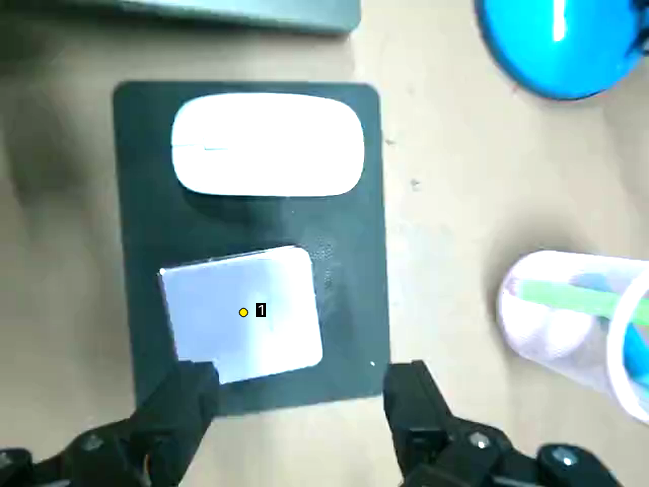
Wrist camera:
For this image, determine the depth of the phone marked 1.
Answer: 23.7cm
